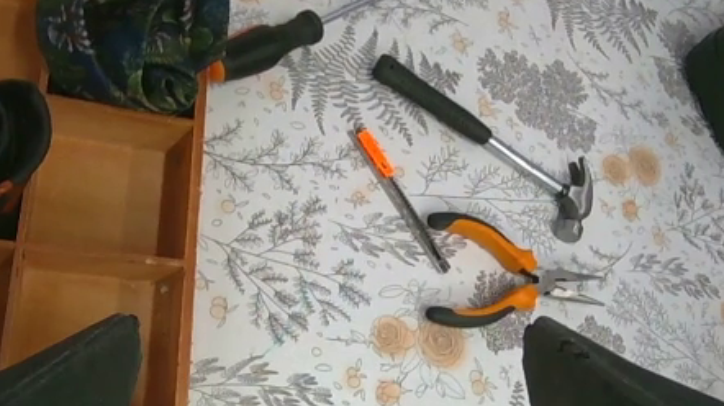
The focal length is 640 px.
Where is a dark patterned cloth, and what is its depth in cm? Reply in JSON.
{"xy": [128, 38], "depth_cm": 33.9}
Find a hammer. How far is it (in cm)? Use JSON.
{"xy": [572, 197], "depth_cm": 52.4}
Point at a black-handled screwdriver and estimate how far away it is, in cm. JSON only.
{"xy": [254, 49], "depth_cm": 41.9}
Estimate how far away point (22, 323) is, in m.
0.344
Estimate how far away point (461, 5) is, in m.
0.548
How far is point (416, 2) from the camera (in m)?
0.528
